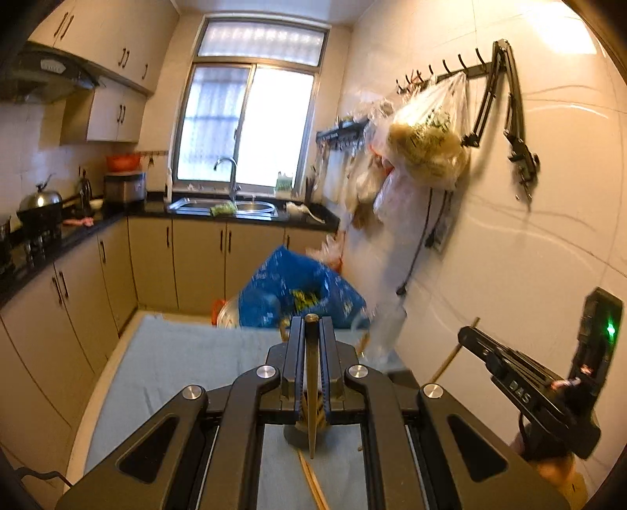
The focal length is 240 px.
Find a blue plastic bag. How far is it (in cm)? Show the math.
Position in the image: (266, 300)
Opposite edges: (246, 286), (353, 288)
Size in pixels = sqrt((353 - 246)^2 + (288 - 286)^2) = 107 px
Actual size: about 39.8 cm
Distance from the camera = focal length * actual size / size in pixels = 240 * 39.8 / 107 = 89.3 cm
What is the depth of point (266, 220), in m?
1.45
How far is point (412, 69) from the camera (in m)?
0.73
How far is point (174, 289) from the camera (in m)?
1.50
